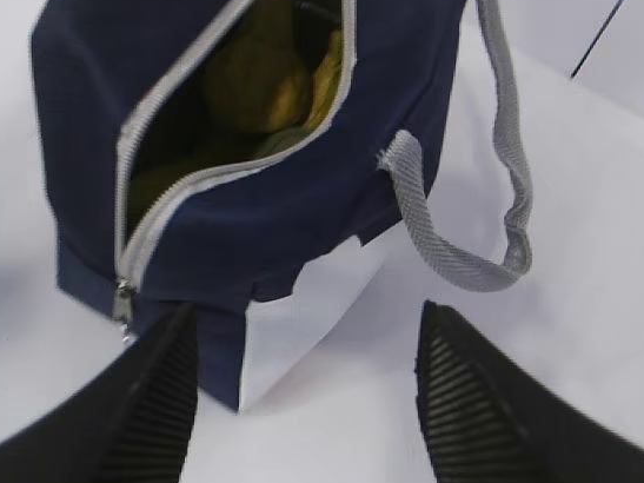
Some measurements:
I'd like the distance from the camera to the bag near column 287, row 217.
1: 2.3 inches
2: 7.7 inches
3: 4.2 inches
2
I'd like the distance from the camera to pixel column 367, row 436.
1: 26.4 inches
2: 52.2 inches
3: 13.3 inches
4: 6.7 inches
3
I'd like the distance from the camera to the lumpy yellow-orange pear near column 256, row 75.
1: 14.6 inches
2: 28.9 inches
1
I'd like the distance from the camera to pixel column 533, row 133.
1: 40.1 inches
2: 82.2 inches
3: 9.6 inches
4: 19.6 inches
4
I'd like the distance from the camera to pixel column 128, row 78.
1: 17.4 inches
2: 8.4 inches
3: 12.1 inches
4: 5.8 inches
2
I'd like the distance from the camera to pixel column 623, row 467.
1: 0.7 inches
2: 1.7 inches
3: 2.7 inches
4: 1.1 inches
3
the depth at pixel column 135, row 0?
1: 5.0 inches
2: 8.5 inches
2
